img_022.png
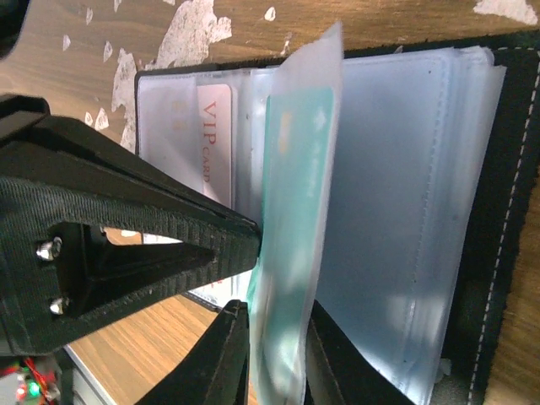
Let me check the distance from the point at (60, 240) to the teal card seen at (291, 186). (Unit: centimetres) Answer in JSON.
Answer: {"estimate_cm": 7}
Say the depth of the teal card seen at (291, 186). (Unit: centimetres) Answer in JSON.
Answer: {"estimate_cm": 9}
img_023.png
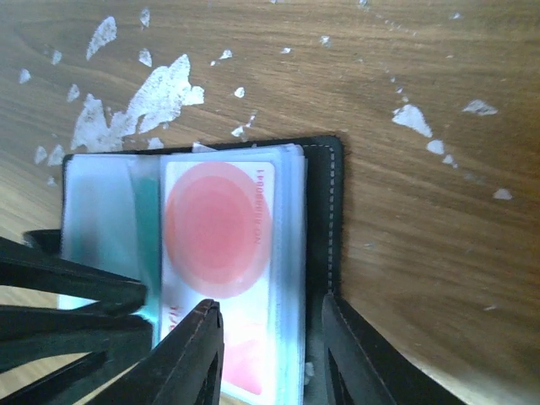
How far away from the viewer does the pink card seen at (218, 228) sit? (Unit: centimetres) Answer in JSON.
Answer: {"estimate_cm": 13}
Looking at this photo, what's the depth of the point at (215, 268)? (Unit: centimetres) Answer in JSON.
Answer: {"estimate_cm": 13}
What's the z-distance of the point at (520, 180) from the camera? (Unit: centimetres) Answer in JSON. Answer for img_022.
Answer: {"estimate_cm": 8}
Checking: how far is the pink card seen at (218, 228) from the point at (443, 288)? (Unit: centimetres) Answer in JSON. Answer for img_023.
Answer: {"estimate_cm": 8}
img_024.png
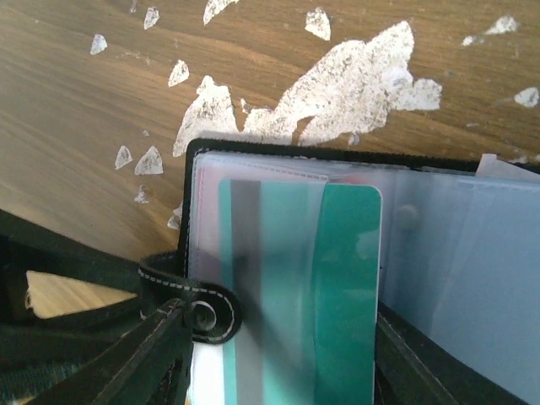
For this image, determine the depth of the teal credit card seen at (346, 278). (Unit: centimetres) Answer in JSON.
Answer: {"estimate_cm": 8}
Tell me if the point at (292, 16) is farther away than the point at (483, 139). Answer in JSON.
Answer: {"estimate": true}
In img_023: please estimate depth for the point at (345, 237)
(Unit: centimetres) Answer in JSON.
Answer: {"estimate_cm": 12}
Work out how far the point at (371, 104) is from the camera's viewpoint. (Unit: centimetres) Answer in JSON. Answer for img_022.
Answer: {"estimate_cm": 9}
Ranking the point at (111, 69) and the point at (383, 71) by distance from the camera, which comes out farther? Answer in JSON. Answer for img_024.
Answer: {"estimate": "point at (111, 69)"}
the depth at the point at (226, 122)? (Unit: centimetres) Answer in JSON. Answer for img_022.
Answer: {"estimate_cm": 12}
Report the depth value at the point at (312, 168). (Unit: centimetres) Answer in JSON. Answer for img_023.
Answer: {"estimate_cm": 12}
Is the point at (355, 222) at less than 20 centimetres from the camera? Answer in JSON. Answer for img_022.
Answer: {"estimate": true}
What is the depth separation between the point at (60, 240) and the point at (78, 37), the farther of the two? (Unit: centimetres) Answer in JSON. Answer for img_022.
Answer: {"estimate_cm": 10}
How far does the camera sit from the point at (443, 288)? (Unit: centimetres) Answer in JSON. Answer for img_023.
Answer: {"estimate_cm": 10}
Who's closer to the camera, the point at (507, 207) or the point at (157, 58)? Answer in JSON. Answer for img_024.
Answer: {"estimate": "point at (507, 207)"}
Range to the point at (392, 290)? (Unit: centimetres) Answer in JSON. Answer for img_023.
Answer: {"estimate_cm": 11}
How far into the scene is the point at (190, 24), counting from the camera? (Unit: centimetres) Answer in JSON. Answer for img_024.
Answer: {"estimate_cm": 12}
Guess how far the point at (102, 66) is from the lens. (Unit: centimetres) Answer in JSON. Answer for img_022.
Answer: {"estimate_cm": 18}
